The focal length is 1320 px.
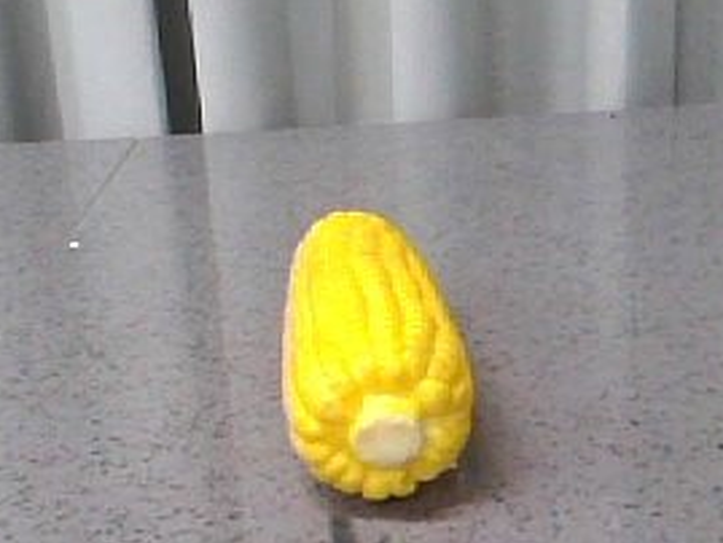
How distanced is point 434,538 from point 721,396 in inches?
4.65

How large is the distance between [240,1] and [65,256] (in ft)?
0.786

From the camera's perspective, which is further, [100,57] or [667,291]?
[100,57]

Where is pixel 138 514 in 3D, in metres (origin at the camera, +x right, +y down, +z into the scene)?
(-0.060, 0.065, 0.352)

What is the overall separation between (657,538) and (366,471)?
2.90 inches

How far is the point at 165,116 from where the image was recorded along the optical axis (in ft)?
2.571

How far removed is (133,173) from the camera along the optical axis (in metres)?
0.691

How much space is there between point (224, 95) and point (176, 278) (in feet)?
0.843

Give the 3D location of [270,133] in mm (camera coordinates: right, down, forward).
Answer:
(-53, -80, 766)

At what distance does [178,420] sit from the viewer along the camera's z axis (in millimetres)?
407

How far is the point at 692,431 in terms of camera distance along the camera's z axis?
1.257 ft

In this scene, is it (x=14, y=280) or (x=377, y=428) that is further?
(x=14, y=280)

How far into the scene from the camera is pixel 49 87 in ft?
2.595

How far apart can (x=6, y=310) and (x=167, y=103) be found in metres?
0.304

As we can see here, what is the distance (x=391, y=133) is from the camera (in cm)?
74.8

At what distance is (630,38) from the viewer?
0.742 m

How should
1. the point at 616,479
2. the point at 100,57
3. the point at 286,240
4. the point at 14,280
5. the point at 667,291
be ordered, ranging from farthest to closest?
the point at 100,57, the point at 286,240, the point at 14,280, the point at 667,291, the point at 616,479

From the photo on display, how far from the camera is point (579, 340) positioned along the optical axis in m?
0.450

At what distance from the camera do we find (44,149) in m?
0.755

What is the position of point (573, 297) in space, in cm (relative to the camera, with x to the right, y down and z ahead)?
(7.8, 0.9, 48.9)

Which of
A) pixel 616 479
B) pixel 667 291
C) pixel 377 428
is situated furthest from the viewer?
pixel 667 291

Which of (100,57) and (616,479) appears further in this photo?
(100,57)

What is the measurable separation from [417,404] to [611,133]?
42.0 centimetres
